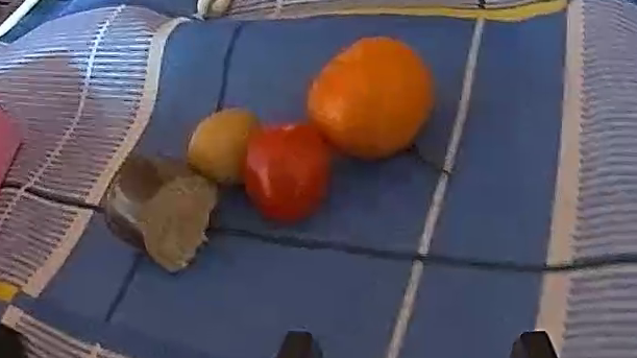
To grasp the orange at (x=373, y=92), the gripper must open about 38 mm.
